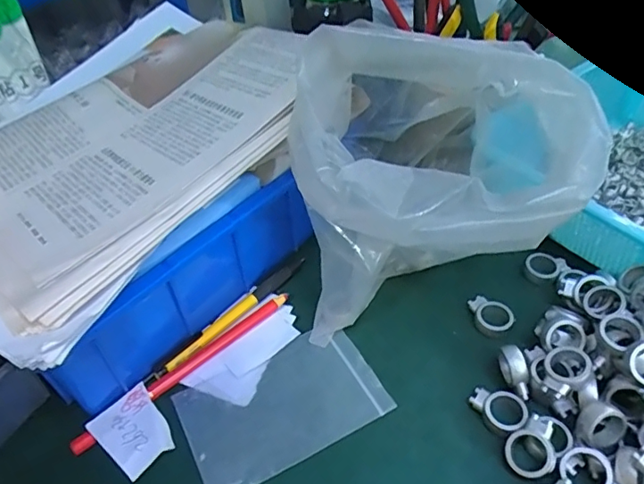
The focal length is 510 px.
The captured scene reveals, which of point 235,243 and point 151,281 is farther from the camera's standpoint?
point 235,243

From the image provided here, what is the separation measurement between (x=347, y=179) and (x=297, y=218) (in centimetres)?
15.0

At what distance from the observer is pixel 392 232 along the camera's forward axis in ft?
0.86

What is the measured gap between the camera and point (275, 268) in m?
0.40

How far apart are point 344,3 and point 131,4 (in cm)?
120.6

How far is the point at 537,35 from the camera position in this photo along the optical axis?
1.301 ft

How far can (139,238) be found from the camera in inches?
11.51

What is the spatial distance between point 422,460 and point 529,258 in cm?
17.8

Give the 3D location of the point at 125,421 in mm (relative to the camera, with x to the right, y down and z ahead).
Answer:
(-123, 112, 319)

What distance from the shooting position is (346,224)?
0.871 feet

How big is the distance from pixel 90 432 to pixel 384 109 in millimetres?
280

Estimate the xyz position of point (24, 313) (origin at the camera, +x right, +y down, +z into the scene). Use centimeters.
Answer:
(-15.5, 3.7, 26.7)

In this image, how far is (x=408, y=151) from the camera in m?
0.40

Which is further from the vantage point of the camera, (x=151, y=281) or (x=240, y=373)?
(x=240, y=373)

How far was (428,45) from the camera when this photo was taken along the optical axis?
30.0 centimetres

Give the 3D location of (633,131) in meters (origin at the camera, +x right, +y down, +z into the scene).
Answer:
(0.305, -0.108, 0.500)

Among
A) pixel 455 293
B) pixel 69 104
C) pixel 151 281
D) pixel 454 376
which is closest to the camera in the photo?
pixel 151 281

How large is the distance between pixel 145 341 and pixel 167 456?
0.09m

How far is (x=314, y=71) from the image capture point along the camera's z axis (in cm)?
30.2

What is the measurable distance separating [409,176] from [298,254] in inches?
6.54

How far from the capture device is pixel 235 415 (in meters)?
0.33

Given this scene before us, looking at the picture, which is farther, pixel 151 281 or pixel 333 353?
pixel 333 353

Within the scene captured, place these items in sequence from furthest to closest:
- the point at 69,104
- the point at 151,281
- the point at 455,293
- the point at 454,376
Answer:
the point at 69,104, the point at 455,293, the point at 454,376, the point at 151,281
